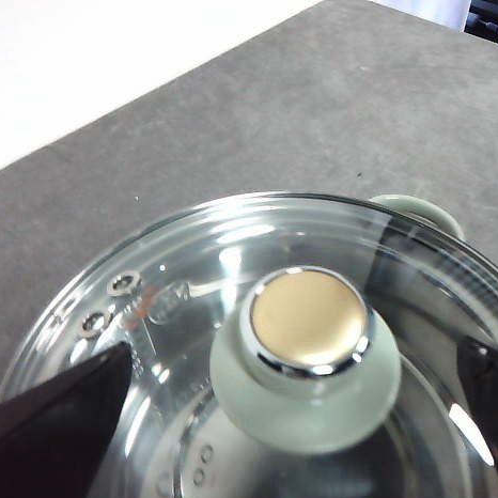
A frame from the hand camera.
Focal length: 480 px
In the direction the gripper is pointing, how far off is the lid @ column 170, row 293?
Roughly 0.115 meters ahead of the tips.
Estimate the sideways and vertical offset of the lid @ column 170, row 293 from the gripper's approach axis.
You'd move 0.065 meters left and 0.034 meters down.
